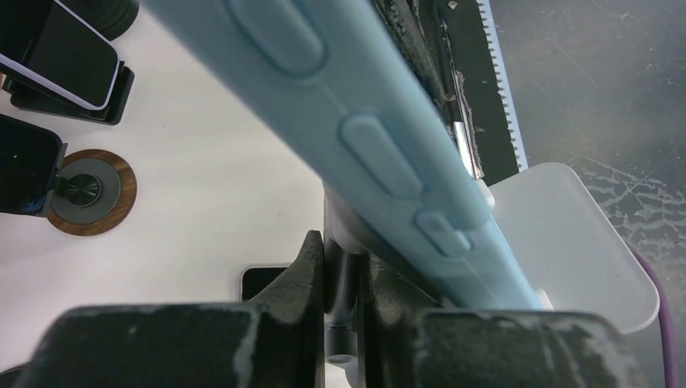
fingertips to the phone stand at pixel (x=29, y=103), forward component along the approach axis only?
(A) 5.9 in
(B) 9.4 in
(B) 9.4 in
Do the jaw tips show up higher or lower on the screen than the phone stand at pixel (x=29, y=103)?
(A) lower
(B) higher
(A) lower
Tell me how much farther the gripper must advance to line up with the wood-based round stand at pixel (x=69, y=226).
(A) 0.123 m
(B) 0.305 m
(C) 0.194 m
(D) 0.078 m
(A) 0.123 m
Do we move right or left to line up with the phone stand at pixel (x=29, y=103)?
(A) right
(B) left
(B) left
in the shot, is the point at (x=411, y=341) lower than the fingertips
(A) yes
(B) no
(A) yes
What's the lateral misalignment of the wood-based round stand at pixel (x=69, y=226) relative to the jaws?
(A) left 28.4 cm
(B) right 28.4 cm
(A) left 28.4 cm
